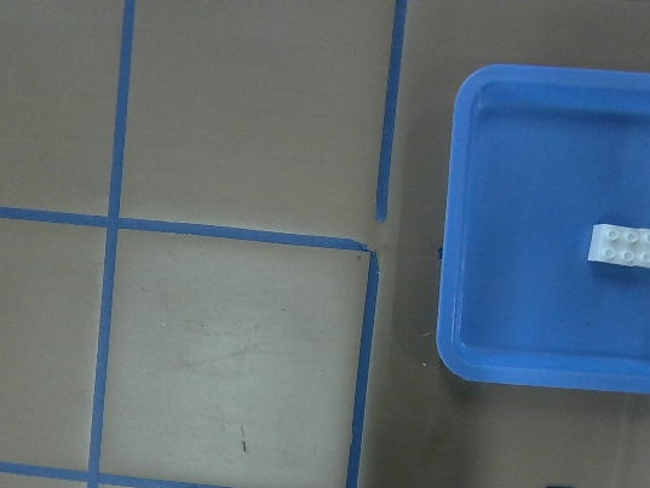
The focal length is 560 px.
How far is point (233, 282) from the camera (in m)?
0.51
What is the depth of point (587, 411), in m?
0.51
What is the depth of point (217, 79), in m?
0.50
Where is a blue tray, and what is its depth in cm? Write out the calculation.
Pixel: (563, 151)
Opposite edges: (574, 387), (594, 70)
Apparent size = √((594 - 574)² + (387 - 70)²) = 318 px
Actual size ≈ 26.2 cm
Depth = focal length · actual size / apparent size = 560 · 26.2 / 318 = 46.1 cm
